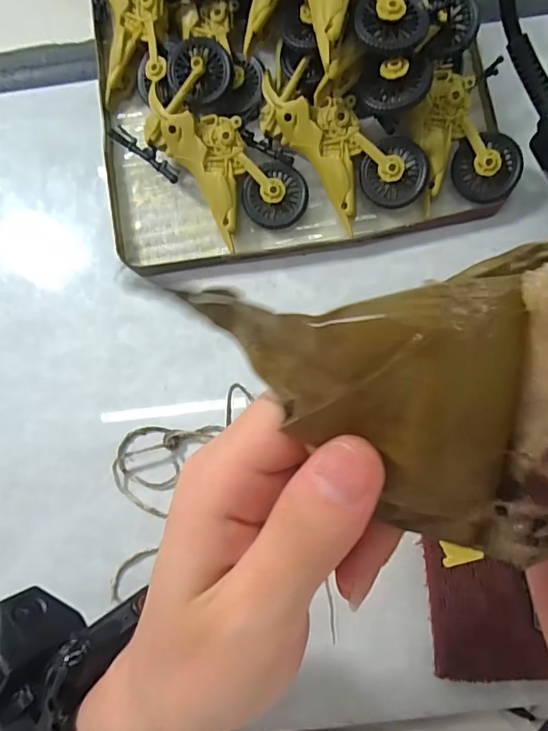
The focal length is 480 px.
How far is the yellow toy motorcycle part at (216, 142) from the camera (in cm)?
28.1
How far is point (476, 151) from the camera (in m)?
0.263
